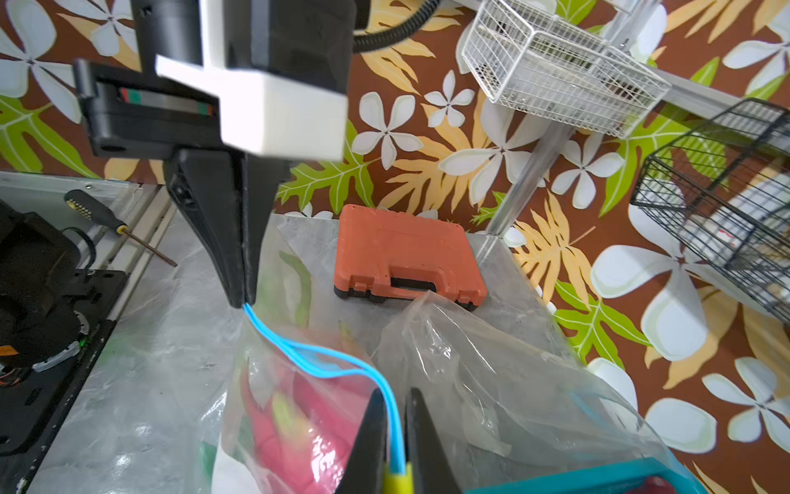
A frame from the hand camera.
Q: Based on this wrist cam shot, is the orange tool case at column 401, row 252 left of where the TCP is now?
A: nope
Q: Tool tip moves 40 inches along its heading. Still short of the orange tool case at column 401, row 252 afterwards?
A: nope
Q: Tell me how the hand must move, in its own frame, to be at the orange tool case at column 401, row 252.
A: 0.4 inches to the right; 5.6 inches down; 14.8 inches forward
